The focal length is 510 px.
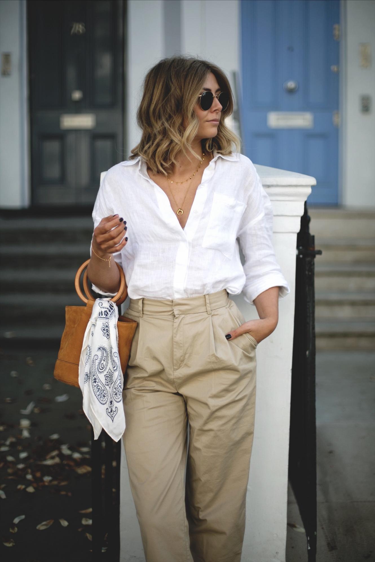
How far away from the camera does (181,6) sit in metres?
6.00

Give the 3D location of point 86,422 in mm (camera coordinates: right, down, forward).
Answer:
(-675, 945, 3389)

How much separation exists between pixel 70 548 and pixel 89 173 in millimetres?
5031

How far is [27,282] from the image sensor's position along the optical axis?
5.11 metres

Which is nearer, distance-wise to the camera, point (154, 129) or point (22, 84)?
point (154, 129)

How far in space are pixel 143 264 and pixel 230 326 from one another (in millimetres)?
317

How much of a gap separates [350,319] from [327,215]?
4.17 feet

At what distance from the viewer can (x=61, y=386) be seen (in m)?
3.98

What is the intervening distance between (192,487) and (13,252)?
4.26 meters

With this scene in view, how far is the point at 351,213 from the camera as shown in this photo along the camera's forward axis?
5.43 m

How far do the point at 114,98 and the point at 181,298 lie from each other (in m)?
5.45

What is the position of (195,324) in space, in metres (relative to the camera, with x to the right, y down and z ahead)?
(0.02, 0.13, 1.45)

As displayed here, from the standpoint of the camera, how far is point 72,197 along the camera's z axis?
6453 mm

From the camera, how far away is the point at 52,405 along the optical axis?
3641 millimetres

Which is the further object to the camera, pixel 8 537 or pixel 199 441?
pixel 8 537

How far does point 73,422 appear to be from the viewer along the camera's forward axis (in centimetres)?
338

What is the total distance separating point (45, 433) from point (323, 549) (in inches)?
72.9

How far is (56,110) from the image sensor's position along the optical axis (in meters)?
6.35

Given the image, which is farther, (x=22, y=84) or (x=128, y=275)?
(x=22, y=84)

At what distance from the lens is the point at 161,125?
1558 millimetres

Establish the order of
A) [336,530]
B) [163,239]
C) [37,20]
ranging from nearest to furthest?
[163,239] → [336,530] → [37,20]

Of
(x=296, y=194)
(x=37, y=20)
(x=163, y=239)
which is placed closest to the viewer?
(x=163, y=239)

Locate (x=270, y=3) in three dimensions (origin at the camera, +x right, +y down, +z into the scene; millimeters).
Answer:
(992, -3315, 6051)
